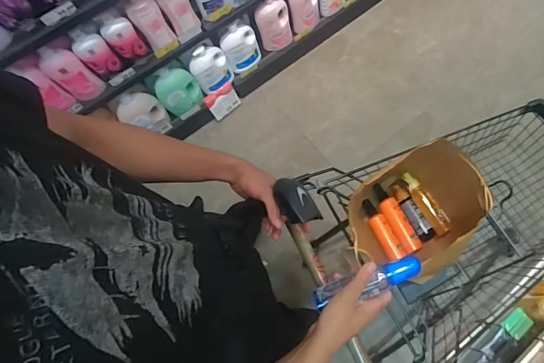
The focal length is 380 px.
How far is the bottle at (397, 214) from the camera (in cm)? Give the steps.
Edge pixels: (374, 184), (416, 251)
Physical span ≈ 19.0 cm
Span in pixels = √((416 - 374)² + (251 - 184)²) = 79 px
Depth = focal length · physical span / span in pixels = 380 · 19.0 / 79 = 91.4 cm
